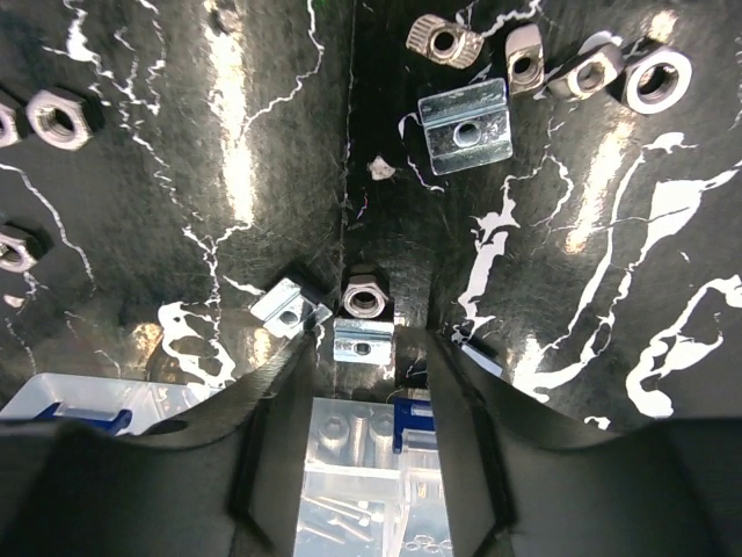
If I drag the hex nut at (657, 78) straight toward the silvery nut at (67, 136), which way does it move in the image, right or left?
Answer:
left
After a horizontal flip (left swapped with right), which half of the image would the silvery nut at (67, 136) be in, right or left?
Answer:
right
